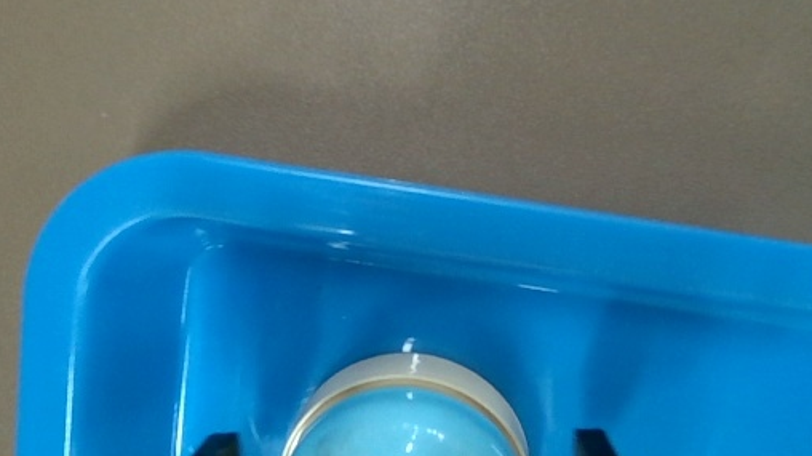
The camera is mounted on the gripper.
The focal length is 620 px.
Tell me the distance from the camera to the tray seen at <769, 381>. about 16.0 centimetres
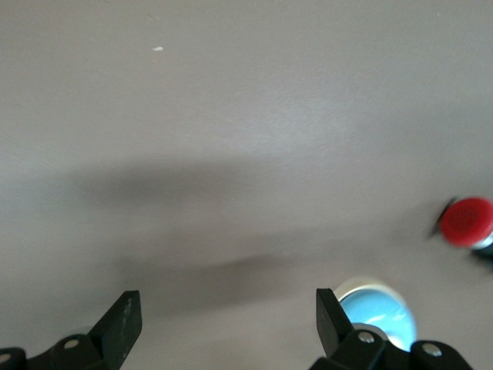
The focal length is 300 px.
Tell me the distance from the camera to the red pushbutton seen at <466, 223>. about 20.6 centimetres
